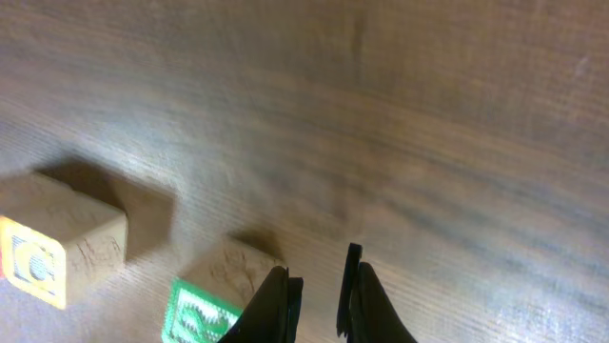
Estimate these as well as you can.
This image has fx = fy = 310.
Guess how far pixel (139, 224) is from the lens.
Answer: about 13.7cm
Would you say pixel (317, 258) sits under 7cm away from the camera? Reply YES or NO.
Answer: NO
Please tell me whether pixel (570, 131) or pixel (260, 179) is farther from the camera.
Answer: pixel (260, 179)
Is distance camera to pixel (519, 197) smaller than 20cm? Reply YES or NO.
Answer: YES
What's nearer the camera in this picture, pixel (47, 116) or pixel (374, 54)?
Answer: pixel (374, 54)
